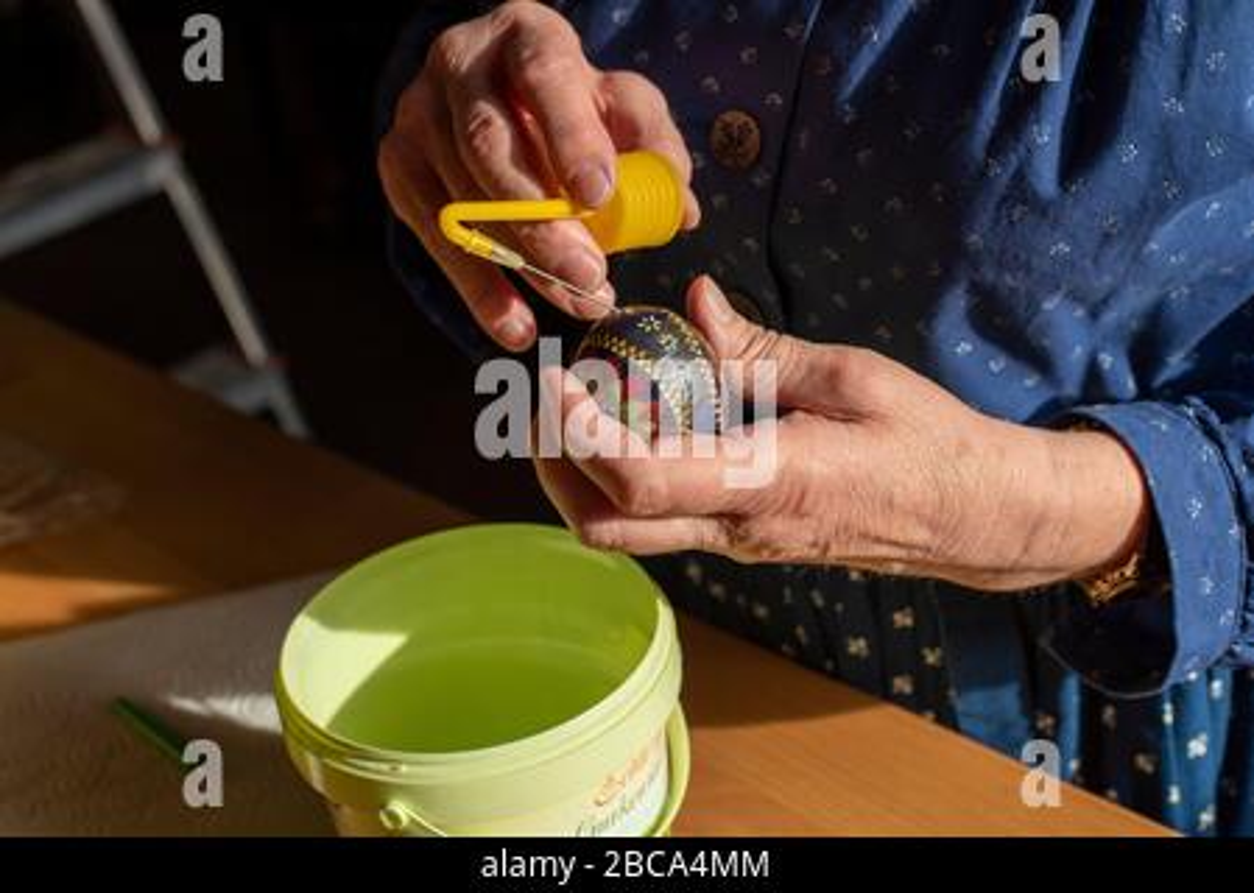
1. Along whichever side is longest, how long is the green bucket rim at (506, 749)?
[a] 57.1 centimetres
[b] 12.1 centimetres
[c] 26.3 centimetres
b
2. how wide the patterned egg shell at (654, 372) is?
[a] 3.3 centimetres
[b] 4.9 centimetres
[c] 2.2 centimetres
[d] 1.5 centimetres
b
3. Between the green plastic bucket at (490, 690) and the green bucket rim at (506, 749), what's the distance?
[a] 7.0 centimetres
[b] 2.3 centimetres
[c] 4.0 centimetres
[d] 12.3 centimetres
d
4. will need to grip the green plastic bucket at (490, 690), how wide is it
[a] 6.1 centimetres
[b] 20.3 centimetres
[c] 9.1 centimetres
[d] 13.6 centimetres
d
5. the depth at the green bucket rim at (506, 749)?
[a] 72.0 centimetres
[b] 137.2 centimetres
a
